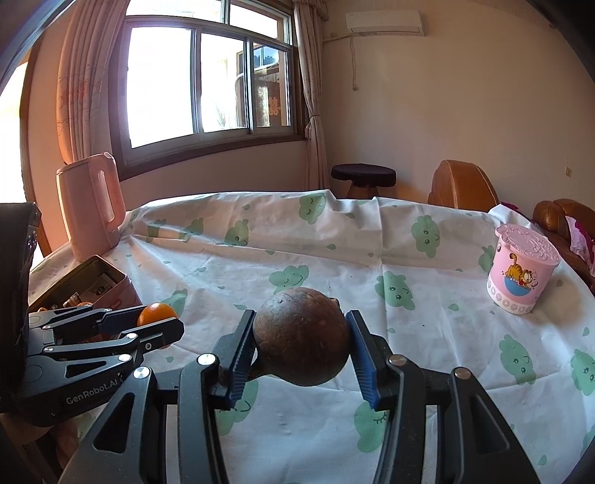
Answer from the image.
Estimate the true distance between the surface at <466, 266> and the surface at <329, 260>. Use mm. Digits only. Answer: 202
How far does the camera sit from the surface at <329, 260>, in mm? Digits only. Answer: 302
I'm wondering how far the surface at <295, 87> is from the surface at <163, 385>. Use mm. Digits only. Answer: 2434
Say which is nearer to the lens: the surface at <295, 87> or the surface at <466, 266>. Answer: surface at <466, 266>
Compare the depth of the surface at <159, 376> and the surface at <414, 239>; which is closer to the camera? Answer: surface at <159, 376>
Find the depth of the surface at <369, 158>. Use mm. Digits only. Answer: 2150
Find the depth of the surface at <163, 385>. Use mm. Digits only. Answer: 61
